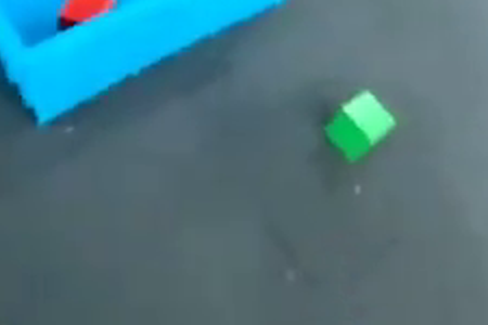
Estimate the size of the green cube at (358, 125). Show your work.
Real span ≈ 3.5 cm
Endpoints: (339, 106), (378, 145)
Apparent span = sqrt((378 - 339)^2 + (145 - 106)^2) = 55 px
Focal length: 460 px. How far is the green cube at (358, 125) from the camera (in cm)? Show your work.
Distance = focal length * real span / apparent span = 460 * 3.5 / 55 = 29.3 cm
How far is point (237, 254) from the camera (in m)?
0.258
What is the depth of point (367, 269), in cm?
26.5
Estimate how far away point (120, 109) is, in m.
0.289
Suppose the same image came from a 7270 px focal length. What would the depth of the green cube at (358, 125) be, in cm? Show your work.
Distance = focal length * real span / apparent span = 7270 * 3.5 / 55 = 462.6 cm
